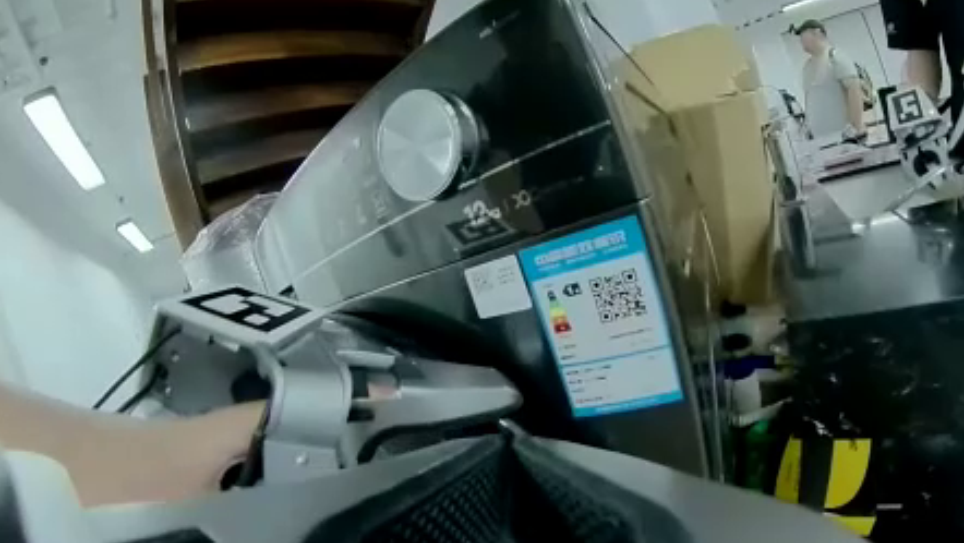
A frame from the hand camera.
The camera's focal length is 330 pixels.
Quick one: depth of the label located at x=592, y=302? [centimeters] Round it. 17 cm.
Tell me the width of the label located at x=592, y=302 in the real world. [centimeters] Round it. 7 cm.
